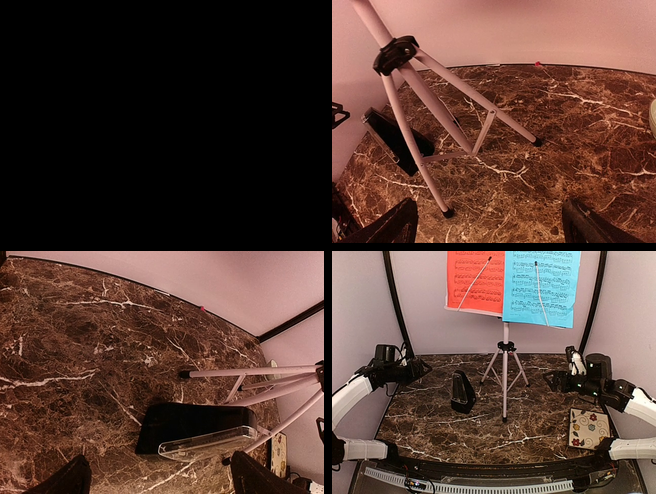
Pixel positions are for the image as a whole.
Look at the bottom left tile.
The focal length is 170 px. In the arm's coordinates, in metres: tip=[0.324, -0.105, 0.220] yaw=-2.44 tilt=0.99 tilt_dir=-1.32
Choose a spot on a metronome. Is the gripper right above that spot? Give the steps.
Metronome: at (195, 423)
Spot straight below the gripper: (91, 451)
Offset right in the image ~ 0.111 m
Offset up in the image ~ 0.043 m
Image right, in the arm's axes = (cos(yaw), sin(yaw)) = (cos(-2.44), sin(-2.44)) = (-0.764, -0.645)
Image up, in the arm's axes = (-sin(yaw), cos(yaw)) = (0.645, -0.764)
Move = offset right * image right + offset up * image up = 0.111 * (-0.764, -0.645) + 0.043 * (0.645, -0.764) = (-0.057, -0.104) m
Goal = tip + move = (0.324, -0.105) + (-0.057, -0.104) = (0.267, -0.209) m
Length of the move = sqrt((-0.057)**2 + (-0.104)**2) = 0.119 m
Lined up (within 0.02 m)? 0.119 >= 0.02, so no
